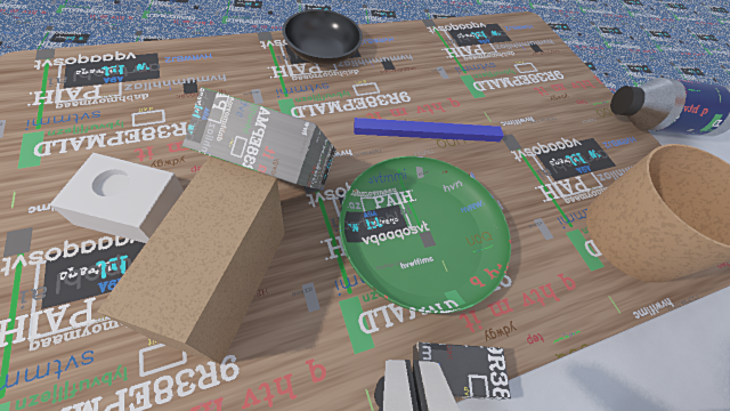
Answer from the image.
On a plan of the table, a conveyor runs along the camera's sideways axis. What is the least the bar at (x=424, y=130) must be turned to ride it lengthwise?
around 3 deg
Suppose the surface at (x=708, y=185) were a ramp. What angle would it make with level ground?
around 89 deg
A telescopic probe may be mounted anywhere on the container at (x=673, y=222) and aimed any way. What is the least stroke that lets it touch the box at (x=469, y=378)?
around 140 mm
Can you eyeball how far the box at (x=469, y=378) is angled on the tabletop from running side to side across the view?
around 2 deg
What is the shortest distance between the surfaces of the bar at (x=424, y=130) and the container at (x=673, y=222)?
around 101 mm
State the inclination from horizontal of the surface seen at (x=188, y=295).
around 0 deg
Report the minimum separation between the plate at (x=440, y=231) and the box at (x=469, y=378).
around 19 mm
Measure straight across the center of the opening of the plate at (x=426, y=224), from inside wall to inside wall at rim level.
around 134 mm
